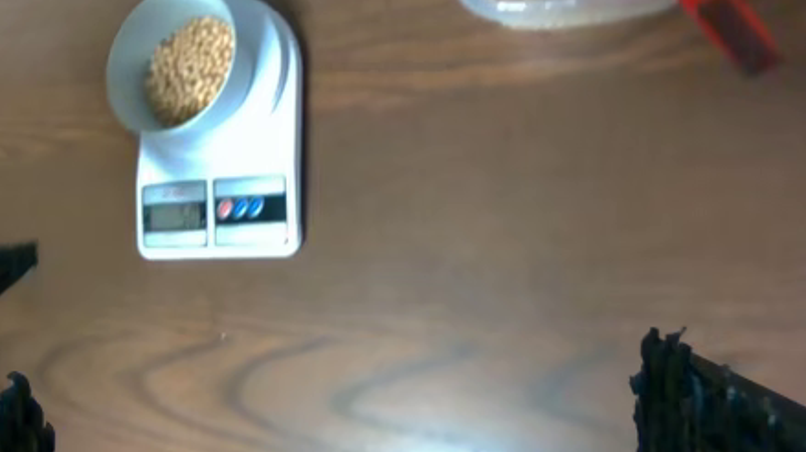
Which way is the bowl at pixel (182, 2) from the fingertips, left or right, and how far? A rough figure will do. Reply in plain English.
About 0.11 meters left.

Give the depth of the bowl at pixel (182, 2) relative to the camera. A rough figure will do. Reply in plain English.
That's 0.47 meters.

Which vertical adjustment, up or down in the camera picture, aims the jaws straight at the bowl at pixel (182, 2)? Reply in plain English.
Move up in the image.

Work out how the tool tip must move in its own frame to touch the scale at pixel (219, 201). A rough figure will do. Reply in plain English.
Go 0.09 meters left, 0.13 meters down and 0.37 meters forward.

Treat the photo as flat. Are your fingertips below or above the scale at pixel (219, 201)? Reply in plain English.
The fingertips appear below the scale at pixel (219, 201) in the photo.

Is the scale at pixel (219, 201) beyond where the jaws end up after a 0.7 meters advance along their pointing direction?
nope

